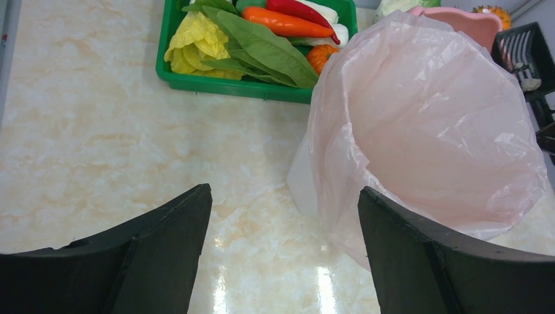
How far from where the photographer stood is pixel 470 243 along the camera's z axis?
0.076 m

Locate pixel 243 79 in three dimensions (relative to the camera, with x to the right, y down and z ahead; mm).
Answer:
(-70, -139, 507)

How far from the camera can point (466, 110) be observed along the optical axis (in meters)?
0.320

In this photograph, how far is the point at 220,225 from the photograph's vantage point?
0.459 m

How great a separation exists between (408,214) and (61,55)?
1.938 feet

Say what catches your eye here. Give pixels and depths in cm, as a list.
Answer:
- pink bag-lined bin [425, 124]: 34.8 cm

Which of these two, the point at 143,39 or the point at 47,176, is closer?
the point at 47,176

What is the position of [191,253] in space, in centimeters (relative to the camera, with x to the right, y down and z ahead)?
(-3.9, 4.1, 12.0)

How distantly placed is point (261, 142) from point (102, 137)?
10.23 inches

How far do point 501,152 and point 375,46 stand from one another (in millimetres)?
172

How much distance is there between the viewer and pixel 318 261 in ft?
1.579

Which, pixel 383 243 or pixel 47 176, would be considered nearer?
pixel 383 243

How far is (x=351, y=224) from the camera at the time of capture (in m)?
0.283

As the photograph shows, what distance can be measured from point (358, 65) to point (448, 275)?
23.3 cm

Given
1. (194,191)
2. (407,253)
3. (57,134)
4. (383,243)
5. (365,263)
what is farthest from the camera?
(57,134)

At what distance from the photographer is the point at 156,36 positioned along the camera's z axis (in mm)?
525

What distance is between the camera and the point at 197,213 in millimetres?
129

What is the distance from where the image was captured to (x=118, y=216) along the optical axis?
42.5 cm
